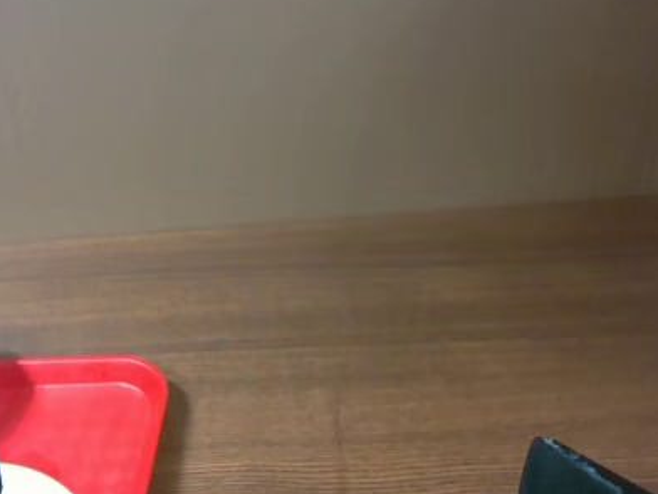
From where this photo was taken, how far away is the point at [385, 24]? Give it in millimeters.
543 millimeters

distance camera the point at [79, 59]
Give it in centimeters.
51 centimeters

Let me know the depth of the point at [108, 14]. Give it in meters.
0.50 meters

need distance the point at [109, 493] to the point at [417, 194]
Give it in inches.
18 inches

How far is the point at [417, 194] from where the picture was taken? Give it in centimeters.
63 centimeters

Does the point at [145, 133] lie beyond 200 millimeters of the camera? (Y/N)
Y

